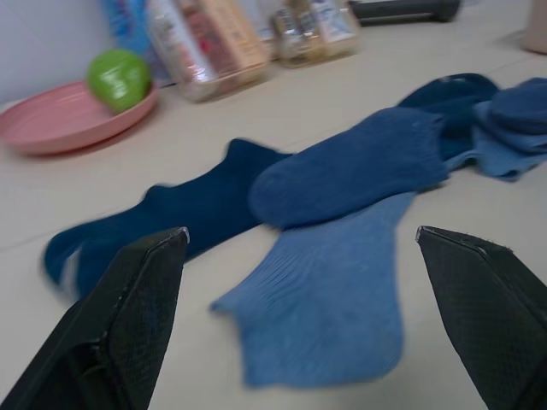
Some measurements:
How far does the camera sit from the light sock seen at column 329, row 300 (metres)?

0.173 m.

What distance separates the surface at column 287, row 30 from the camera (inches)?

18.8 in.

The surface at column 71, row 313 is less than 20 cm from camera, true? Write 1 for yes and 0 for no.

1

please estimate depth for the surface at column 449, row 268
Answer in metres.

0.083 m.

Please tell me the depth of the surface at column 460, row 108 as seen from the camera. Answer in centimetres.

29.3 cm.

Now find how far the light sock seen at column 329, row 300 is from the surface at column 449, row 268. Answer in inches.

3.8 in.

